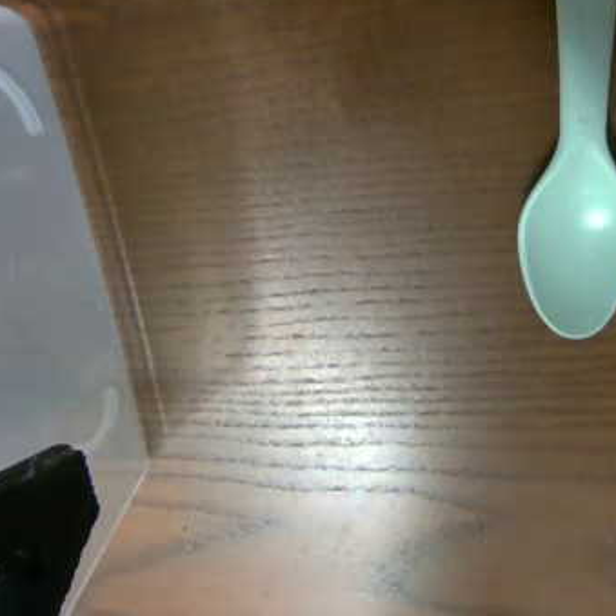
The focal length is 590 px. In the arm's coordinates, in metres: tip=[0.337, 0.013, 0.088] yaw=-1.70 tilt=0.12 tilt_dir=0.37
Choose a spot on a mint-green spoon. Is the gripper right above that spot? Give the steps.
Mint-green spoon: pixel (578, 217)
Spot straight below the gripper: (385, 295)
Offset right in the image ≈ 0.056 m
Offset up in the image ≈ 0.029 m
Image right, in the arm's axes = (cos(yaw), sin(yaw)) = (cos(-1.70), sin(-1.70)) = (-0.129, -0.992)
Image up, in the arm's axes = (-sin(yaw), cos(yaw)) = (0.992, -0.129)
Move = offset right · image right + offset up · image up = 0.056 · (-0.129, -0.992) + 0.029 · (0.992, -0.129) = (0.022, -0.059) m
Goal = tip + move = (0.337, 0.013) + (0.022, -0.059) = (0.359, -0.046) m
Distance to move = √(0.022² + (-0.059)²) = 0.063 m
Lined up (within 0.02 m)? 0.063 ≥ 0.02, so no
